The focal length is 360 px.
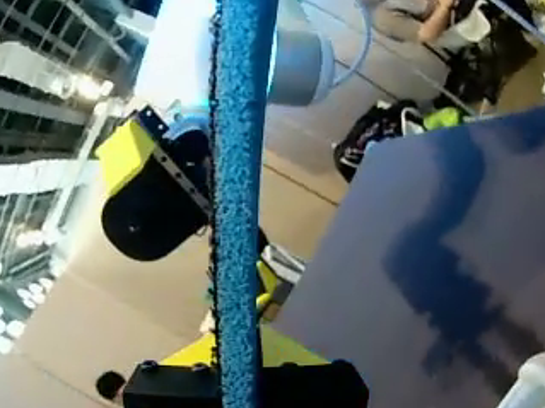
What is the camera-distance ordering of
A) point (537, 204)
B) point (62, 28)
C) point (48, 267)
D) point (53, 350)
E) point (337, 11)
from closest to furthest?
point (537, 204)
point (337, 11)
point (53, 350)
point (62, 28)
point (48, 267)

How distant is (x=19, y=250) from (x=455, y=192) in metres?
7.321

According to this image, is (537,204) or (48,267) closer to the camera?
(537,204)

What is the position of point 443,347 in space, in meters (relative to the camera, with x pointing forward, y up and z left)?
(0.378, -0.173, -0.208)

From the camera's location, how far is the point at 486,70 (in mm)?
1778

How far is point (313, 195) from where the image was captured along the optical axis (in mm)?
2361

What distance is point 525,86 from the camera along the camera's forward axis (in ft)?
4.765

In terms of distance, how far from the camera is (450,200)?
1.713 ft

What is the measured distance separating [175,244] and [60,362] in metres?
2.495

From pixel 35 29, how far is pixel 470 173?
5873mm

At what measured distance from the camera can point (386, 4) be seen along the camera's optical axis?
1.624m

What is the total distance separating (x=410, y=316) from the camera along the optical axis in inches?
18.60

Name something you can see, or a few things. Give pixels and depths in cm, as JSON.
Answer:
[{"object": "insole", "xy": [234, 164], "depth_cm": 5.1}]

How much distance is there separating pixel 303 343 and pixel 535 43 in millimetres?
1915

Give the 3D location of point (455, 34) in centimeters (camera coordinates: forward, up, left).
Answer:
(155.0, 85.5, -96.2)

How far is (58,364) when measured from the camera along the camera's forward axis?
6.641ft

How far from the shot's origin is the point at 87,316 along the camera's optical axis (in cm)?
238.8

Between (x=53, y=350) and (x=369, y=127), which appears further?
(x=53, y=350)
